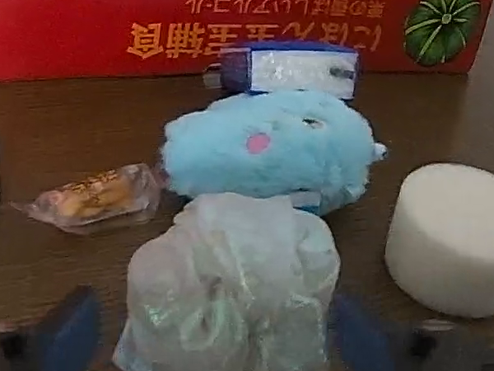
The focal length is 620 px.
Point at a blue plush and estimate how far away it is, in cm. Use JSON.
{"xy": [298, 143], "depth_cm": 23.2}
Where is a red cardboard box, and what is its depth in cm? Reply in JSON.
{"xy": [38, 17], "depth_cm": 31.0}
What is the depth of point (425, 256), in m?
0.21
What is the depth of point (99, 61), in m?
0.33
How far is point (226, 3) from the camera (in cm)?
33.2
